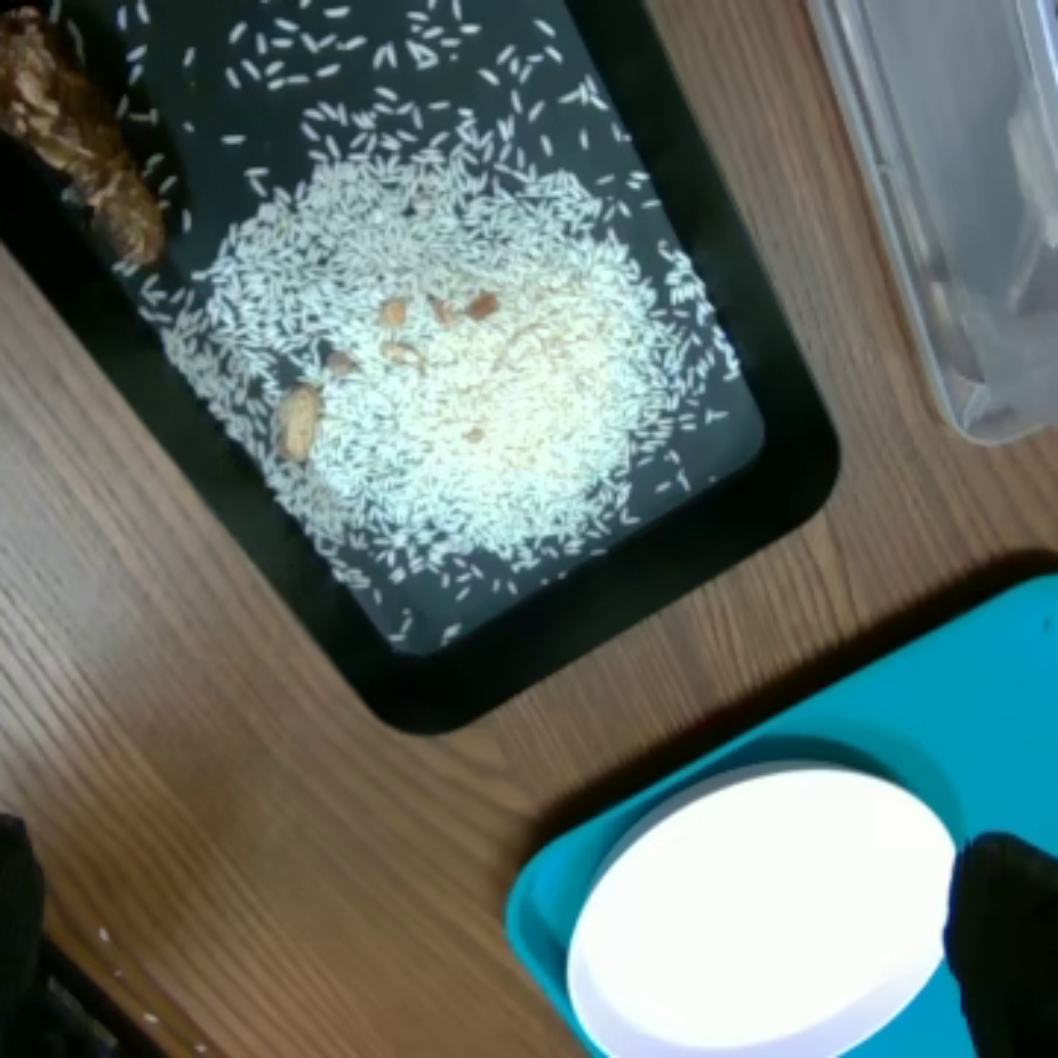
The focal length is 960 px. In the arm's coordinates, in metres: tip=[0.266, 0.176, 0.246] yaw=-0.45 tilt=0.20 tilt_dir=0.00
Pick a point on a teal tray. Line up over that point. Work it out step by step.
Teal tray: pixel (1003, 715)
Where the gripper would land: (370, 369)
Error right in the image ≈ 0.279 m
Error up in the image ≈ -0.165 m
Image right, in the arm's axes = (cos(yaw), sin(yaw)) = (cos(-0.45), sin(-0.45)) = (0.900, -0.435)
Image up, in the arm's axes = (-sin(yaw), cos(yaw)) = (0.435, 0.900)
Move = error right × image right + error up × image up = 0.279 × (0.900, -0.435) + (-0.165) × (0.435, 0.900) = (0.179, -0.270) m
Goal = tip + move = (0.266, 0.176) + (0.179, -0.270) = (0.445, -0.094) m
Length of the move = √(0.179² + (-0.270)²) = 0.324 m
Lined up to begin with (within 0.02 m)? 0.324 ≥ 0.02, so no
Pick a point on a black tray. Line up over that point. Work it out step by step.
Black tray: pixel (427, 692)
Where the gripper would land: (370, 369)
Error right in the image ≈ 0.017 m
Error up in the image ≈ -0.123 m
Image right, in the arm's axes = (cos(yaw), sin(yaw)) = (cos(-0.45), sin(-0.45)) = (0.900, -0.435)
Image up, in the arm's axes = (-sin(yaw), cos(yaw)) = (0.435, 0.900)
Move = error right × image right + error up × image up = 0.017 × (0.900, -0.435) + (-0.123) × (0.435, 0.900) = (-0.038, -0.118) m
Goal = tip + move = (0.266, 0.176) + (-0.038, -0.118) = (0.228, 0.058) m
Length of the move = √((-0.038)² + (-0.118)²) = 0.124 m
Lined up to begin with (within 0.02 m)? 0.124 ≥ 0.02, so no
